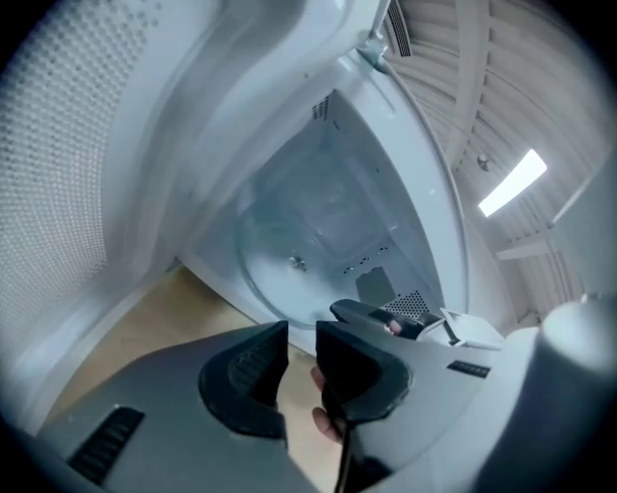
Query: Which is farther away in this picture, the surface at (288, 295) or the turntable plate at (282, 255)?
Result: The turntable plate at (282, 255)
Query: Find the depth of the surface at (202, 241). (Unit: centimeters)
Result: Approx. 13.8 centimeters
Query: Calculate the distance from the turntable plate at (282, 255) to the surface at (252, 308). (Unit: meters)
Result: Approx. 0.124 meters
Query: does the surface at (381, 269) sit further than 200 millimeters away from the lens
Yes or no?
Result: Yes
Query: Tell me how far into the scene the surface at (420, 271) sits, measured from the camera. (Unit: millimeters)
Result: Approx. 236 millimeters
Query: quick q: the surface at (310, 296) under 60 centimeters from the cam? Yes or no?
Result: Yes
